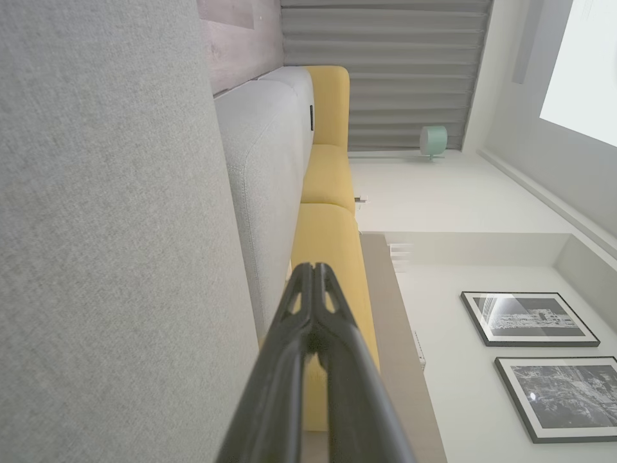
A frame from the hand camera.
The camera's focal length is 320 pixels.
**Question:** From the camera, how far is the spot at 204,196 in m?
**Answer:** 0.31 m

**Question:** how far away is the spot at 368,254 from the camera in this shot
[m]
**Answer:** 1.92 m

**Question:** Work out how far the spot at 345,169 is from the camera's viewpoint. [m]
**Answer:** 2.37 m

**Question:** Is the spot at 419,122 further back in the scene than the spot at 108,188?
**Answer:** yes

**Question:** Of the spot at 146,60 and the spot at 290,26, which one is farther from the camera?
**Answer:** the spot at 290,26

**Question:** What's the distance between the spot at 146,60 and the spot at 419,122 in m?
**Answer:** 3.89 m

